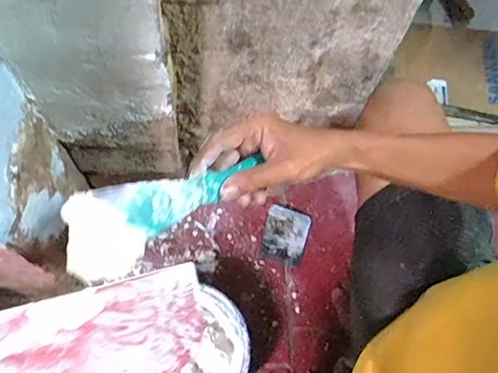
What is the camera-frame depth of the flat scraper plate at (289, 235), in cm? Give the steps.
Edge pixels: (292, 209), (278, 261)
True size across the view ≈ 9.8 cm
Size in pixels = √((292 - 278)² + (261 - 209)²) = 54 px
Focal length ≈ 450 px
Distance = focal length · true size / size in pixels = 450 · 9.8 / 54 = 81.7 cm
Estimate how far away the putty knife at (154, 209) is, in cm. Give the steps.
Edge pixels: (61, 208), (262, 163)
True size across the view ≈ 15.5 cm
Size in pixels = √((262 - 61)² + (208 - 163)²) = 206 px
Distance = focal length · true size / size in pixels = 450 · 15.5 / 206 = 33.9 cm
